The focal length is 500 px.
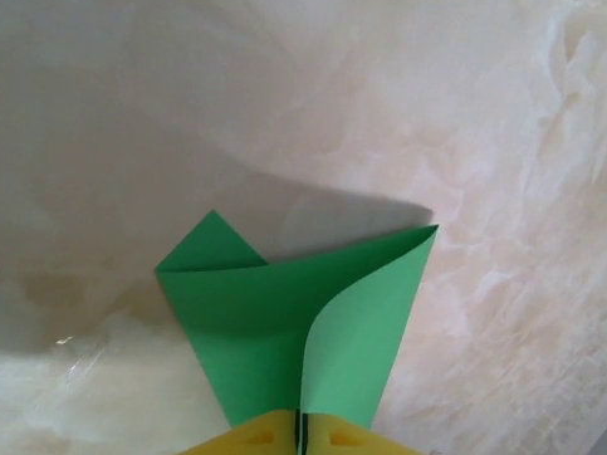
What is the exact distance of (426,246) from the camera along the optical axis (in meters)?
0.140

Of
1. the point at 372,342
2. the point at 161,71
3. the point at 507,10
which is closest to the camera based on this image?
the point at 161,71

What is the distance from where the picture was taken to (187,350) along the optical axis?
0.106 meters

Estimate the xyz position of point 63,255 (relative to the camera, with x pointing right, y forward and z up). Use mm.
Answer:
(-39, 80, -5)

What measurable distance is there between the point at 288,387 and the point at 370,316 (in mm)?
30

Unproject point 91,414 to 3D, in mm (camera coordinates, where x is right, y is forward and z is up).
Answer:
(-43, 98, -38)

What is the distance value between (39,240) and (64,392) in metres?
0.033

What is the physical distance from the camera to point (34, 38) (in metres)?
0.065

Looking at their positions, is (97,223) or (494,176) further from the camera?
(494,176)

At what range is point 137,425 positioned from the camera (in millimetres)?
107

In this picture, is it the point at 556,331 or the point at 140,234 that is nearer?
the point at 140,234

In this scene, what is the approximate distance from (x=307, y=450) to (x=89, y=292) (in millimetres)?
46

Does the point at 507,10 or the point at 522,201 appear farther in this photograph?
the point at 522,201

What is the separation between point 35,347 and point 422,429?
0.173 metres

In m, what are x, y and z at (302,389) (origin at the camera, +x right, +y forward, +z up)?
(0.000, 0.126, -0.042)

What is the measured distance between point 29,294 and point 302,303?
57 mm

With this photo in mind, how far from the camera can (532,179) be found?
0.164 meters

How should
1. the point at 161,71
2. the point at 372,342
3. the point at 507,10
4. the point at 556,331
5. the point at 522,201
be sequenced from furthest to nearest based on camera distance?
1. the point at 556,331
2. the point at 522,201
3. the point at 372,342
4. the point at 507,10
5. the point at 161,71

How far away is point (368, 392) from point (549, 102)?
104mm

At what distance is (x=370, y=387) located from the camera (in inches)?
6.10

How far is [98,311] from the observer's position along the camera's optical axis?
0.088 metres

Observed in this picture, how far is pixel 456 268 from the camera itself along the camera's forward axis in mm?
161

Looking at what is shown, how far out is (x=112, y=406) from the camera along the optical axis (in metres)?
0.100
